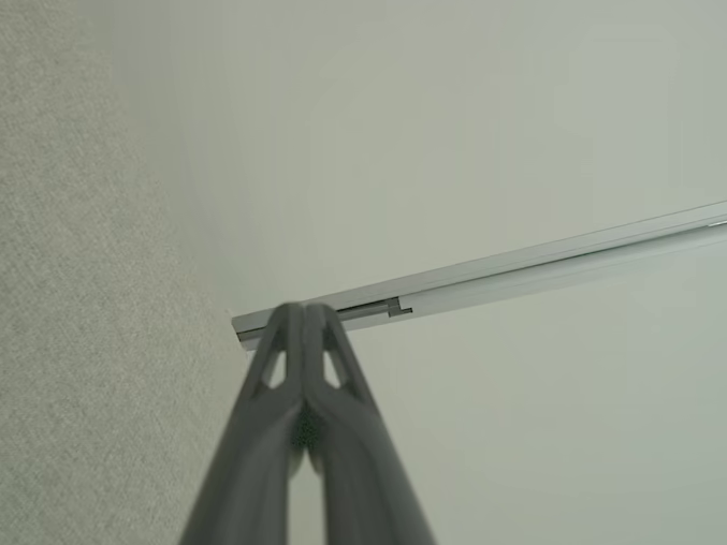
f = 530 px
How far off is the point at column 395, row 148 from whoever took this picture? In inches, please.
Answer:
26.8 in
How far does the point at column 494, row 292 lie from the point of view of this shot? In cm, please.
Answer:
76.7 cm
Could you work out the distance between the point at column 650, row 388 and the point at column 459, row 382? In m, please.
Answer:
0.279 m
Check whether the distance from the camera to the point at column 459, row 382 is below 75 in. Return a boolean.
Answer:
true
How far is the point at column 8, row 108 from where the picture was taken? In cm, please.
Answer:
23.0 cm
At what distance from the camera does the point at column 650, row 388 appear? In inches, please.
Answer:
32.0 in
